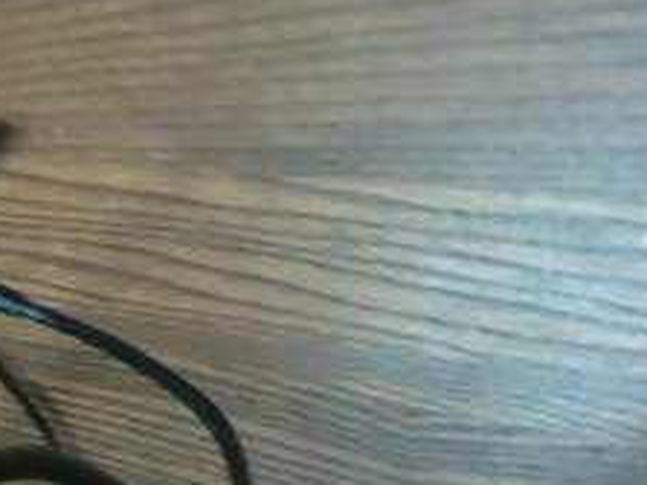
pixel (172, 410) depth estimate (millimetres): 337
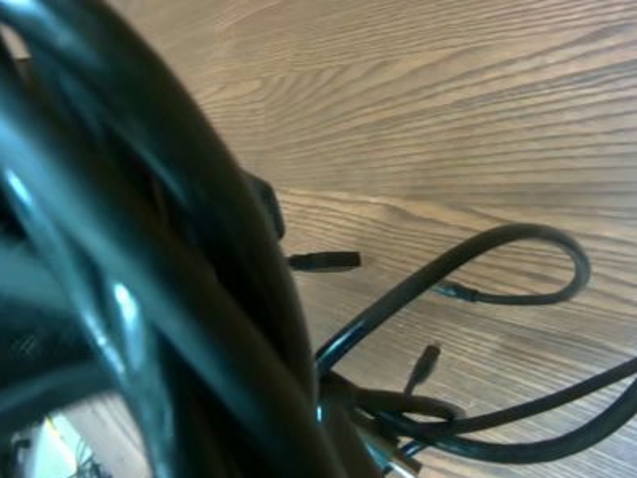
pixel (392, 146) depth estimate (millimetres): 432
